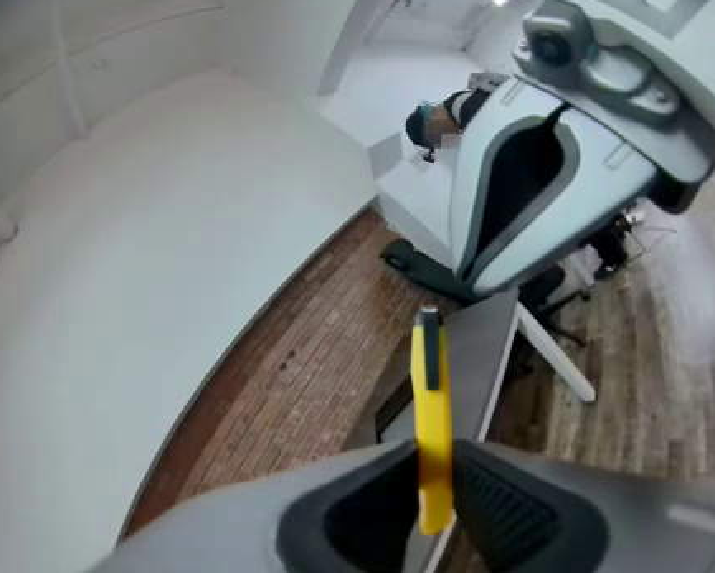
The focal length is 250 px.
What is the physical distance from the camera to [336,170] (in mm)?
1481

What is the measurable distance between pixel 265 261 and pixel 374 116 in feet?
3.90

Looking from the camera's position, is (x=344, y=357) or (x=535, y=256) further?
(x=344, y=357)

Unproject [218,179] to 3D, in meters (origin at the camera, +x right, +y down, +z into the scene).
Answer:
(-0.704, -0.540, 1.210)

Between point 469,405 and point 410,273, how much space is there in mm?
768

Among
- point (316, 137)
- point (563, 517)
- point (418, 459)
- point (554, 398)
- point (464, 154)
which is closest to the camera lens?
point (563, 517)

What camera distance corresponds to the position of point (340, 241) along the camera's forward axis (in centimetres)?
151.8

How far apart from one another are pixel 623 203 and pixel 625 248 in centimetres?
185.1

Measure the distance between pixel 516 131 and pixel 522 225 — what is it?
0.156 ft

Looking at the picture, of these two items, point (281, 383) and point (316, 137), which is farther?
point (316, 137)

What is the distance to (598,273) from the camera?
1.14 meters

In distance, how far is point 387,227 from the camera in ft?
5.52

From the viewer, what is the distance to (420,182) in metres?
1.68

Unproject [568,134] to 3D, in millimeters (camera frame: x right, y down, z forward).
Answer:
(82, -68, 74)

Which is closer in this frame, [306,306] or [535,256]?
[535,256]

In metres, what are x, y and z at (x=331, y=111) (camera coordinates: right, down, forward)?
(-0.199, -1.055, 1.418)

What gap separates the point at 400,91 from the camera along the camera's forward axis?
1.98 metres

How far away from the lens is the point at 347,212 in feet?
4.66

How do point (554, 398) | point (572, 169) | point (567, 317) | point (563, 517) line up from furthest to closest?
point (567, 317) → point (554, 398) → point (572, 169) → point (563, 517)

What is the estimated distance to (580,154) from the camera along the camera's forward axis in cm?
7.1

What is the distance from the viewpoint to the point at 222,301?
41.42 inches

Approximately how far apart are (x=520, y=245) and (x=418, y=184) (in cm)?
175.2

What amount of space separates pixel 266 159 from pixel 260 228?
0.44m
